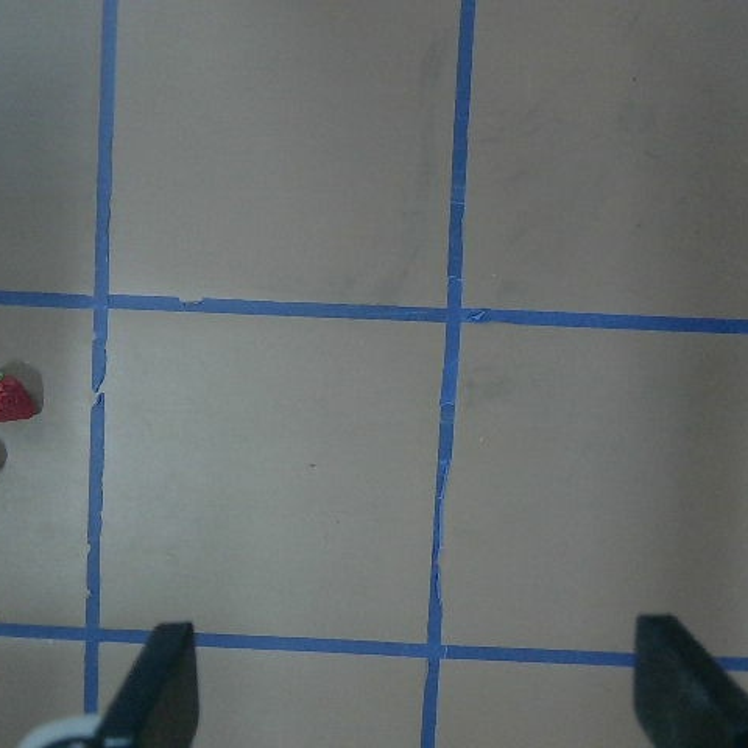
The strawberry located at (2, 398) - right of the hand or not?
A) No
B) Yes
A) No
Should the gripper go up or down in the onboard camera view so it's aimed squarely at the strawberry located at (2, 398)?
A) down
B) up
B) up
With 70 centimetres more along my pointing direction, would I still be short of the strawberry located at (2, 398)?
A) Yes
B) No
B) No
